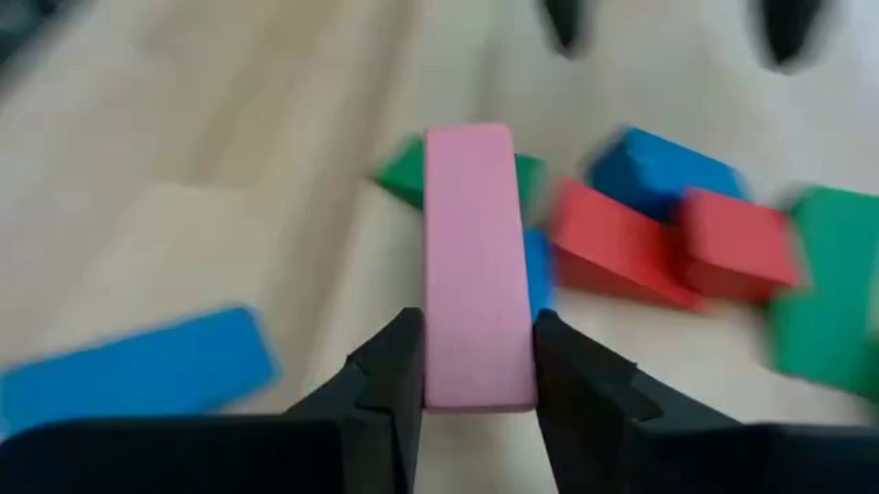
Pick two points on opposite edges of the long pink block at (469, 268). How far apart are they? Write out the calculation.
Actual size ≈ 2.3 cm
Opposite edges: (426, 268), (525, 268)
Size in the image = 525 - 426 = 99 px
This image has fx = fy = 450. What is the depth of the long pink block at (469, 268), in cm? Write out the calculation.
Distance from the camera = focal length * actual size / size in the image = 450 * 2.3 / 99 = 10.5 cm
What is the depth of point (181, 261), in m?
0.166
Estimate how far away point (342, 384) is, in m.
0.067
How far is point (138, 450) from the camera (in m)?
0.035
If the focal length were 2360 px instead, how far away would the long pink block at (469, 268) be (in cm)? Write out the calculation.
Distance from the camera = focal length * actual size / size in the image = 2360 * 2.3 / 99 = 54.8 cm
